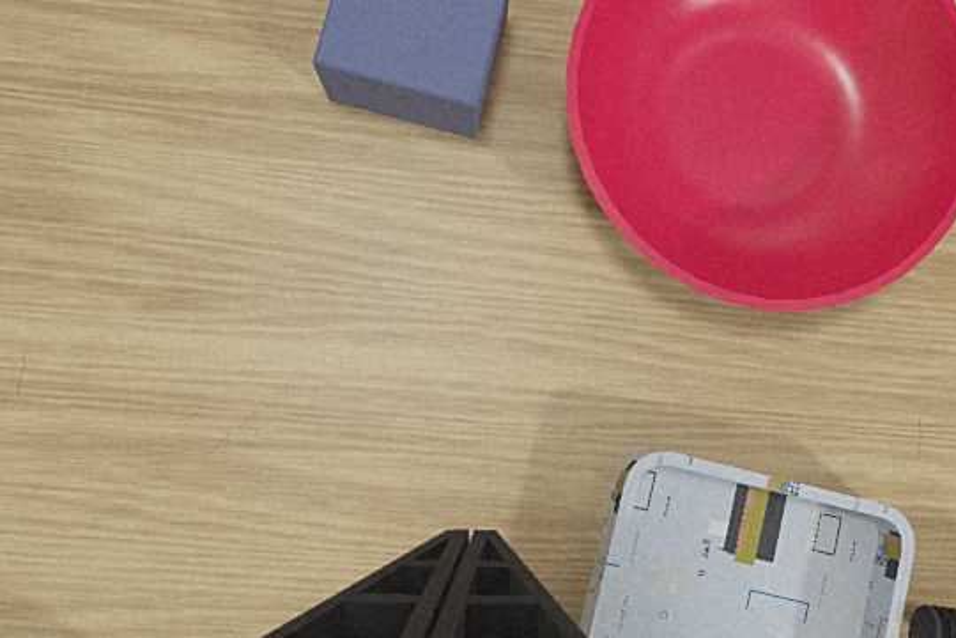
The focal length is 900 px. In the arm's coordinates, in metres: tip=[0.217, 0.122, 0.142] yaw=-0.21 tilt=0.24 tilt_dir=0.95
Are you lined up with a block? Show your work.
Block: at (413, 59)
Where the gripper would land: (470, 518)
Offset right in the image ≈ -0.018 m
Offset up in the image ≈ 0.119 m
Image right, in the arm's axes = (cos(yaw), sin(yaw)) = (cos(-0.21), sin(-0.21)) = (0.978, -0.208)
Image up, in the arm's axes = (-sin(yaw), cos(yaw)) = (0.208, 0.978)
Move = offset right · image right + offset up · image up = -0.018 · (0.978, -0.208) + 0.119 · (0.208, 0.978) = (0.007, 0.120) m
Target = tip + move = (0.217, 0.122) + (0.007, 0.120) = (0.224, 0.242) m
Length of the move = √(0.007² + 0.120²) = 0.120 m
Lined up (within 0.02 m)? 0.120 ≥ 0.02, so no
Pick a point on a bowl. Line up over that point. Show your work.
Bowl: at (778, 139)
Where the gripper would land: (470, 518)
Offset right in the image ≈ 0.087 m
Offset up in the image ≈ 0.111 m
Image right, in the arm's axes = (cos(yaw), sin(yaw)) = (cos(-0.21), sin(-0.21)) = (0.978, -0.208)
Image up, in the arm's axes = (-sin(yaw), cos(yaw)) = (0.208, 0.978)
Move = offset right · image right + offset up · image up = 0.087 · (0.978, -0.208) + 0.111 · (0.208, 0.978) = (0.108, 0.090) m
Target = tip + move = (0.217, 0.122) + (0.108, 0.090) = (0.325, 0.212) m
Length of the move = √(0.108² + 0.090²) = 0.141 m
Lined up before moving (within 0.02 m)? 0.141 ≥ 0.02, so no
